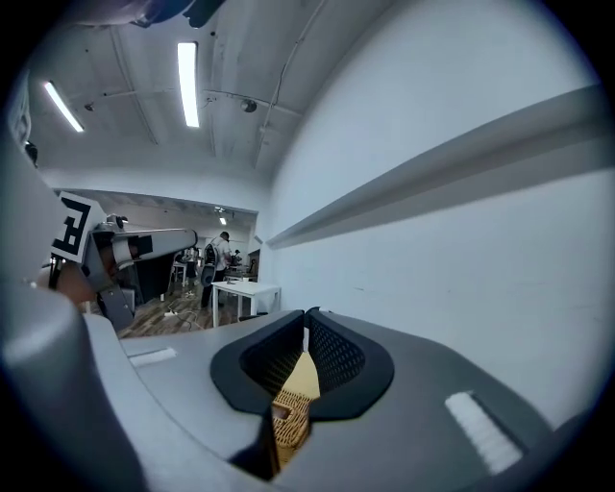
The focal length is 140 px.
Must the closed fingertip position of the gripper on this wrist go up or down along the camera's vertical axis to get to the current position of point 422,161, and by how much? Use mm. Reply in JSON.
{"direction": "up", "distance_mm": 332}

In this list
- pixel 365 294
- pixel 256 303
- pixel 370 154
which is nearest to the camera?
pixel 370 154

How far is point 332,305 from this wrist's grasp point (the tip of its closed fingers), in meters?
0.944

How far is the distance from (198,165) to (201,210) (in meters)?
2.702

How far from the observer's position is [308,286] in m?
1.278

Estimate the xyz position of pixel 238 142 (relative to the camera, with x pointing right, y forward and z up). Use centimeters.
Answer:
(-138.0, 230.0, 188.5)

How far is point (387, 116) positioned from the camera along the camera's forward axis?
0.479m

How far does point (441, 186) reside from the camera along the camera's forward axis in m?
0.423

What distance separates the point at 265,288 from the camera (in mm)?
1768

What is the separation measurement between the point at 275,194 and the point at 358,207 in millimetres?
1851

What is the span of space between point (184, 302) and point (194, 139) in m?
3.414

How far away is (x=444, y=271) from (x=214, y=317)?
239.3 centimetres

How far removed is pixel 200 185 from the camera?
232.0 centimetres

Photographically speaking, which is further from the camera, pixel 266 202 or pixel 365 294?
pixel 266 202

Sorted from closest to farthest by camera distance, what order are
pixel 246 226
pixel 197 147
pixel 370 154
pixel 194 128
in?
pixel 370 154, pixel 194 128, pixel 197 147, pixel 246 226

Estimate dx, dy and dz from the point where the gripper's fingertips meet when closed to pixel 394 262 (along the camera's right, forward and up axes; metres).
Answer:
(0.387, 0.493, -0.047)

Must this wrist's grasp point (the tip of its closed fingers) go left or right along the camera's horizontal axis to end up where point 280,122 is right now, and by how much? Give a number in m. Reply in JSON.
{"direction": "left", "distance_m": 0.433}

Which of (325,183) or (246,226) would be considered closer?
(325,183)

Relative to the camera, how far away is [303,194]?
123.8 centimetres

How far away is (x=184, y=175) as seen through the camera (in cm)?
216.9

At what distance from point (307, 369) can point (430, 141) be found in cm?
88.1

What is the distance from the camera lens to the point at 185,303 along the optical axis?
2388mm

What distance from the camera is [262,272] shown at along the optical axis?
8.629 ft

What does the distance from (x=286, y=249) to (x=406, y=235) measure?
1586 mm

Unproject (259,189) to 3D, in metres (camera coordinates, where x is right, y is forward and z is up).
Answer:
(-1.079, 2.890, 1.085)

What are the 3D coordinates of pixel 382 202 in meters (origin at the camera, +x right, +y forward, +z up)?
(0.369, 0.682, 0.197)

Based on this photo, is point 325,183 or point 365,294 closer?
point 365,294
